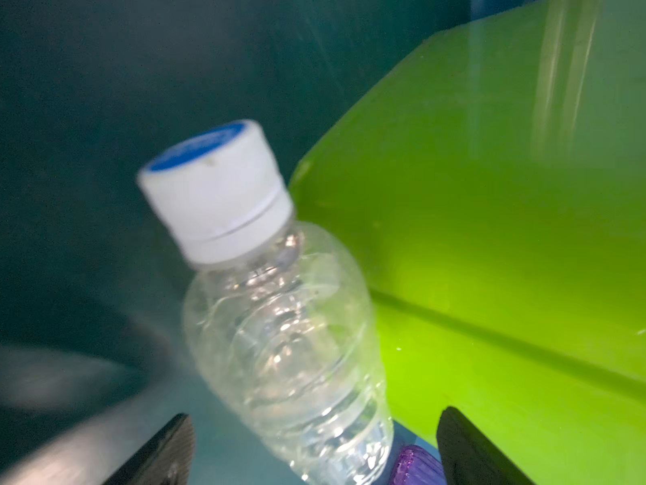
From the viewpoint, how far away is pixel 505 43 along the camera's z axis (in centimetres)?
15.7

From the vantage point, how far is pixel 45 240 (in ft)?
0.22

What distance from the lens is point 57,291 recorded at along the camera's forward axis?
0.07 meters

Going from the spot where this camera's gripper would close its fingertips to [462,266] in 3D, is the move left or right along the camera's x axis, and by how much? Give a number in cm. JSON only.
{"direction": "right", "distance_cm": 4.8}

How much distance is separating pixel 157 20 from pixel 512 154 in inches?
4.49

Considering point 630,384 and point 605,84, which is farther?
point 605,84

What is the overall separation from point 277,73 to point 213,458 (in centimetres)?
16.5

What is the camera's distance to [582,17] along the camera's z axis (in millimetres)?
146

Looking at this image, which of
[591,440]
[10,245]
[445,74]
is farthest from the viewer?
[445,74]

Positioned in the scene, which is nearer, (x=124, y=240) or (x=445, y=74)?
(x=124, y=240)

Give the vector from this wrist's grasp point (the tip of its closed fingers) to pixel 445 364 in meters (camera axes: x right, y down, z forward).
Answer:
(0.053, -0.013, 0.018)

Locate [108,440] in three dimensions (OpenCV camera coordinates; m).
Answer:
(-0.073, 0.062, 0.083)

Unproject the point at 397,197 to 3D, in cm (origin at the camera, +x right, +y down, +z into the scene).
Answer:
(2.7, -1.5, 10.3)

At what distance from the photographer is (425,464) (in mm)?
447

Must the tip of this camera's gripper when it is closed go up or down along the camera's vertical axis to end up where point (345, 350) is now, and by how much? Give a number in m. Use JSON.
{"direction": "up", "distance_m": 0.026}

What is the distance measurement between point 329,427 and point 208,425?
0.06 metres

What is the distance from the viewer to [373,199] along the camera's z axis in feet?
0.35

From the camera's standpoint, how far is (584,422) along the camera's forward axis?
8.3 centimetres

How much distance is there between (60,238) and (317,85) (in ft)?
0.38

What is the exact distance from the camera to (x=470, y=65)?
0.15 m

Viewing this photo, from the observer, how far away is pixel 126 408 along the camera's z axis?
0.285 feet

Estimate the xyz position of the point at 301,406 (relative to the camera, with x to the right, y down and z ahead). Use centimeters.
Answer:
(-0.7, 4.9, 8.3)

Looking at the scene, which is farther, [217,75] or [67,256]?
[217,75]

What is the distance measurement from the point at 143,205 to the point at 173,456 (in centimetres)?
6.9

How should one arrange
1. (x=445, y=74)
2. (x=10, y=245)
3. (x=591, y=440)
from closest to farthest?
(x=10, y=245) < (x=591, y=440) < (x=445, y=74)

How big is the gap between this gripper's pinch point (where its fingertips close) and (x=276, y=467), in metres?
0.11

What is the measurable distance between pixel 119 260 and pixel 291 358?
0.193 feet
